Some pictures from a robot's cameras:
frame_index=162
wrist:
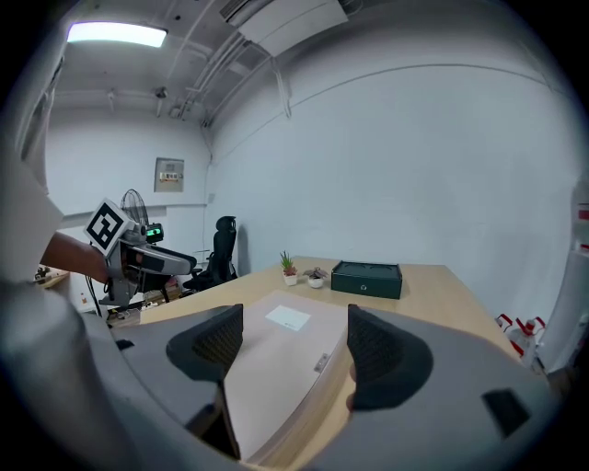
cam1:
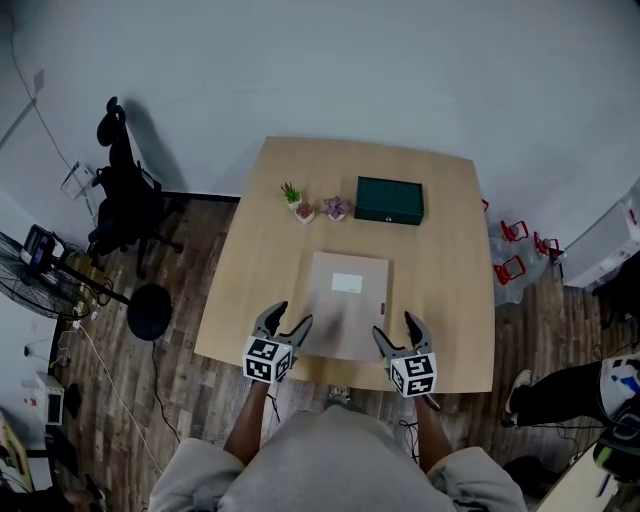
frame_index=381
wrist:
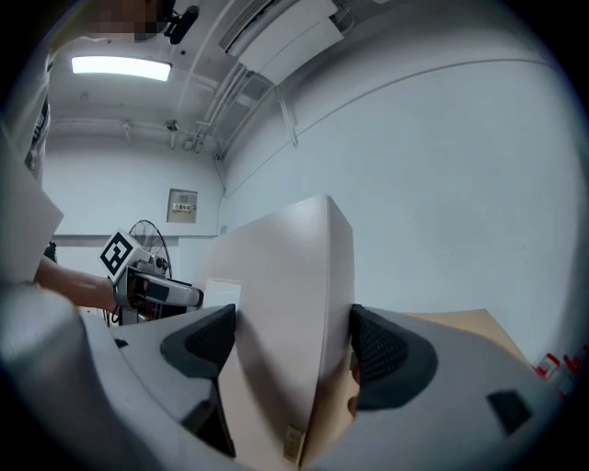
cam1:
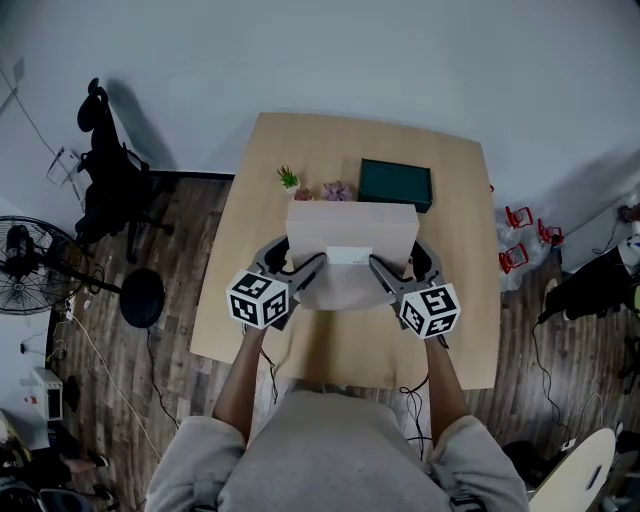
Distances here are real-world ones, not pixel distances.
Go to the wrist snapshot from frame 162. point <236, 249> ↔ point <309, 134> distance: 1.581 m
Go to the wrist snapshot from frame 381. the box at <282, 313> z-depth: 0.071 m
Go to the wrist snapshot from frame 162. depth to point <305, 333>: 0.230 m
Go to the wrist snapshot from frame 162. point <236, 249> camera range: 1.794 m
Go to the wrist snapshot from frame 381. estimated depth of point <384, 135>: 0.622 m
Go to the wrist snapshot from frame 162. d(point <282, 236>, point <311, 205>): 0.407 m
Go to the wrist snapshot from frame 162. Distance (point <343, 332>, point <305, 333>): 0.073 m
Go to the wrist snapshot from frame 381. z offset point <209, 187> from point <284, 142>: 0.957 m
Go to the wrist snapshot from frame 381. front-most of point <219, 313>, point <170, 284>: Point <219, 313>
